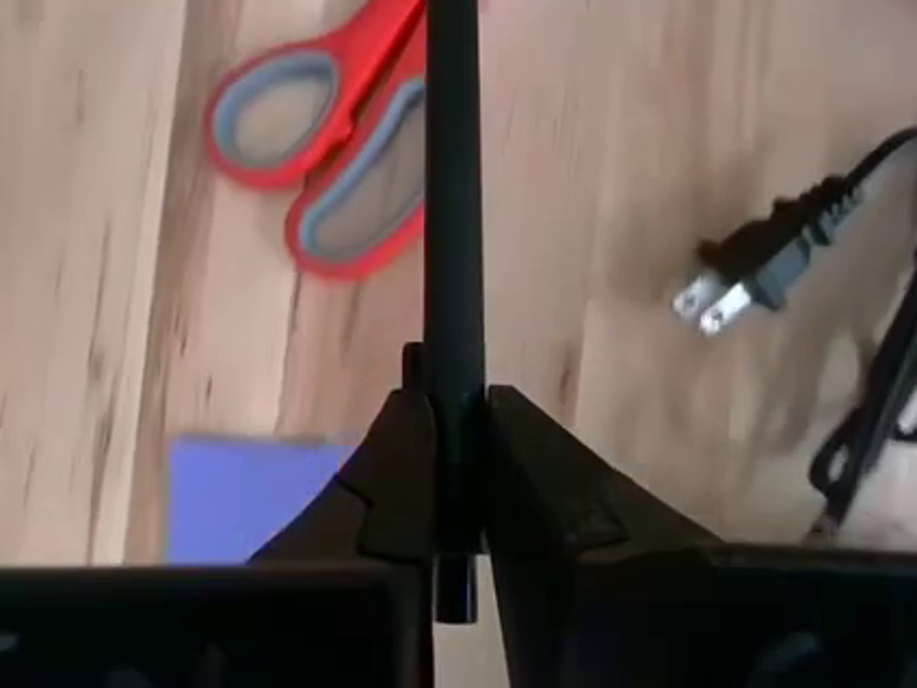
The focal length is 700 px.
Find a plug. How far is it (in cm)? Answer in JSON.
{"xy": [758, 258], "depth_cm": 18.4}
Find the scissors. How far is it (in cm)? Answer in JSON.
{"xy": [368, 53], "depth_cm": 20.5}
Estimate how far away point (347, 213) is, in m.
0.216
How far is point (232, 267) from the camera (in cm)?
21.9
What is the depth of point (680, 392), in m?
0.206
